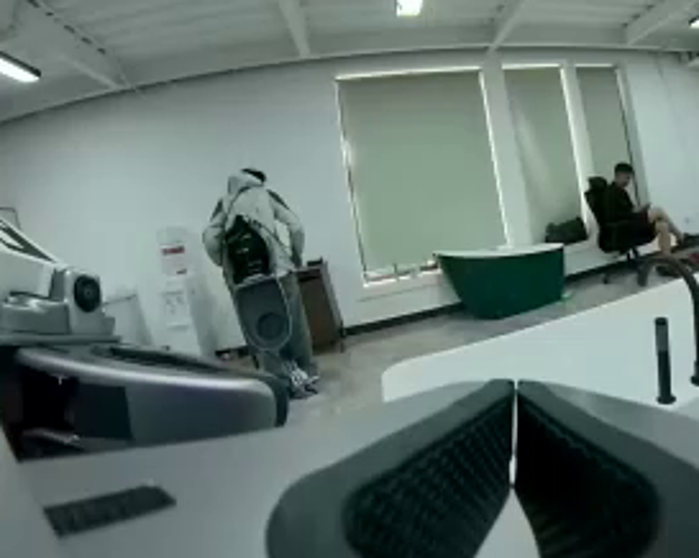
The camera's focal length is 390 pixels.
### How far off is point column 690, row 162 from whoever took this picture, in centimeters?
341 cm

### Let me check the distance from point column 354, row 131 to the dark green tub at column 498, row 272. [centimeters]
202 cm

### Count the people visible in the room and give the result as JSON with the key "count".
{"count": 2}

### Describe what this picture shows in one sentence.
A tilted wide-angle view past dark ridged gripper fingers shows a white-walled room with a person standing with their back to the camera, a green bathtub near covered windows, and another person sitting in a black chair on the right.

### Is distance camera to point column 354, row 131 smaller than 510 cm?
yes

### Which object has the greater depth, the dark green tub at column 498, row 272 or point column 393, row 239?
point column 393, row 239

